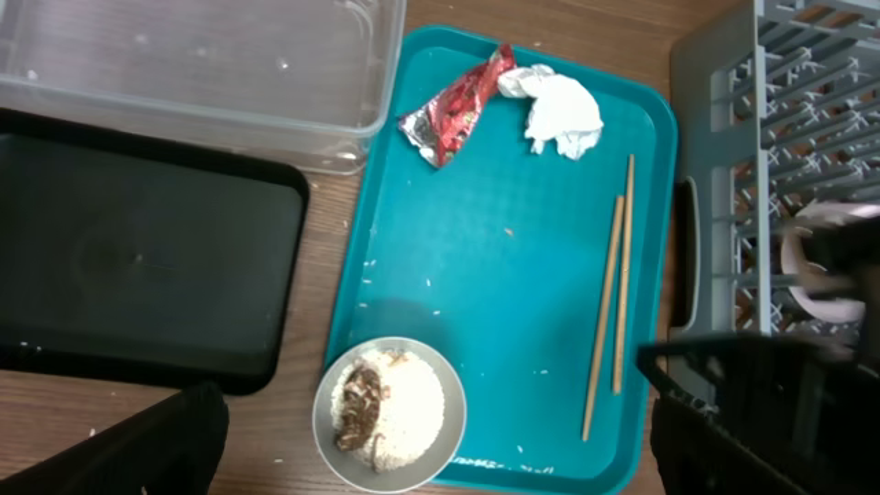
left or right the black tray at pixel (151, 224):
Left
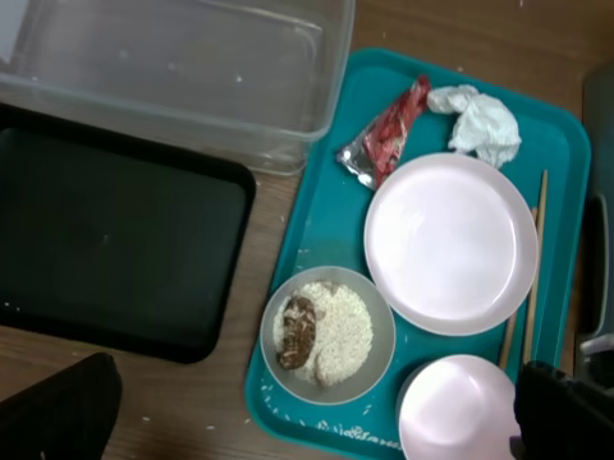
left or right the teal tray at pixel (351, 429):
Right
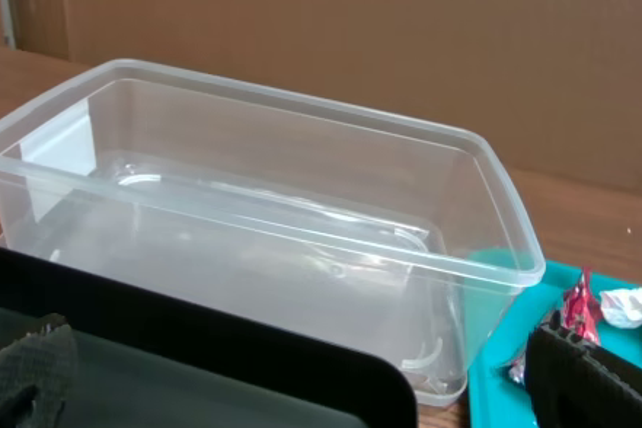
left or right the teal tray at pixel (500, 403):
Right
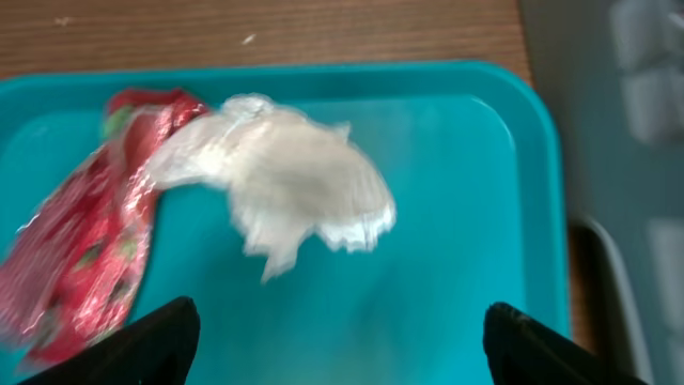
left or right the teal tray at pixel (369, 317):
Right
